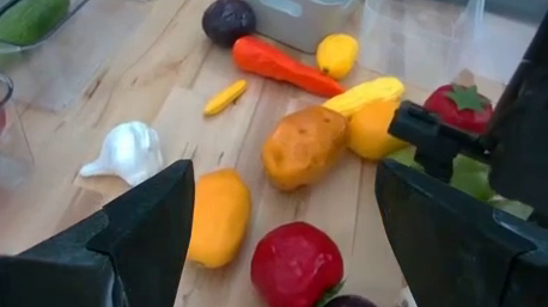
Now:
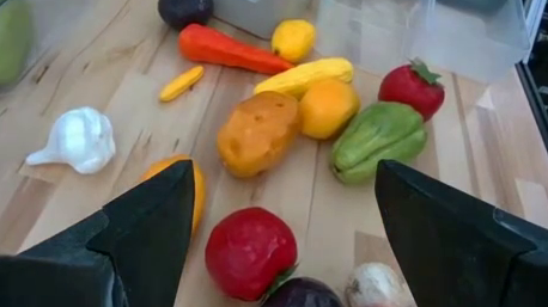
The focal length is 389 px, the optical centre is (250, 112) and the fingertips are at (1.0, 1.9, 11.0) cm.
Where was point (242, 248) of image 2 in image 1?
[287, 263]
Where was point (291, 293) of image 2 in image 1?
out of view
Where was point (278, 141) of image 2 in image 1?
[321, 155]
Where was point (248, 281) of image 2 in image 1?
[294, 297]
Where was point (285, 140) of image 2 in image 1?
[329, 155]
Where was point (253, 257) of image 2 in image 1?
[299, 272]
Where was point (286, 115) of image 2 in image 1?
[332, 130]
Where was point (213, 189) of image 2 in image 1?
[257, 203]
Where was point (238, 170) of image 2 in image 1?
[281, 182]
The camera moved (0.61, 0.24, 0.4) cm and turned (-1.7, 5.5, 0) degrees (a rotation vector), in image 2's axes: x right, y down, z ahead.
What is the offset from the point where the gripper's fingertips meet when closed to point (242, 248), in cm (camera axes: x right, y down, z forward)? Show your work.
Match in image 1: (287, 263)
Lens distortion: small
Without the rotation = (287, 263) rotated by (1.7, -5.5, 0) degrees = (249, 249)
Disparity in x = 249 − 242 = 7 px, too small to triangulate
Estimated depth ≈ 26.4 cm
Right of the camera = (x − centre x) × depth / focal length = (242 − 250) × 26.4 / 389 = -0.5 cm
Down from the camera = (y − centre y) × depth / focal length = (248 − 112) × 26.4 / 389 = 9.2 cm
From the fingertips = (right, down, depth) − fingertips = (-0.5, 9.2, 26.4) − (1.0, 1.9, 11.0) = (-1.5, 7.3, 15.4) cm
Would the fingertips close on that exact spot? no
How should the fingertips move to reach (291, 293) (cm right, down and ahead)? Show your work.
Match in image 1: out of view, so can't triangulate
Estimated depth ≈ 25.5 cm
Right of the camera = (x − centre x) × depth / focal length = (291 − 250) × 25.5 / 389 = 2.7 cm
Down from the camera = (y − centre y) × depth / focal length = (293 − 112) × 25.5 / 389 = 11.9 cm
From the fingertips = (right, down, depth) − fingertips = (2.7, 11.9, 25.5) − (1.0, 1.9, 11.0) = (1.7, 10.0, 14.5) cm
Would the fingertips close on that exact spot? no
